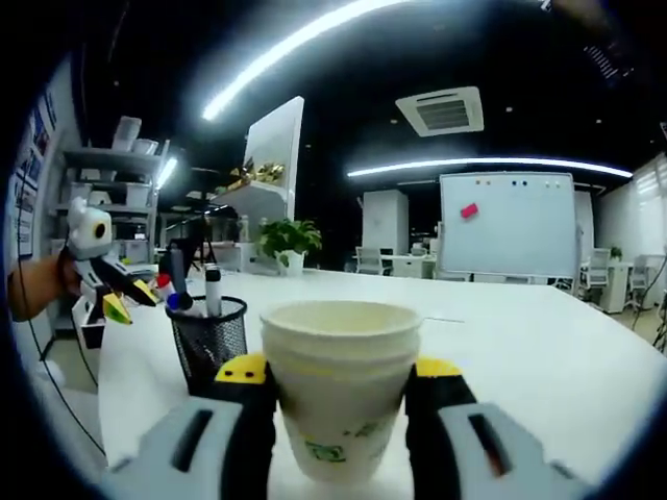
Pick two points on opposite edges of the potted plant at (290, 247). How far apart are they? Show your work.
Real size: about 33.3 cm
Endpoints: (260, 247), (320, 247)
Size in pixels = 320 - 260 = 60 px
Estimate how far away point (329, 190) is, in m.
5.60
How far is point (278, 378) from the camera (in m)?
0.07
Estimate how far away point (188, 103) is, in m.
1.91
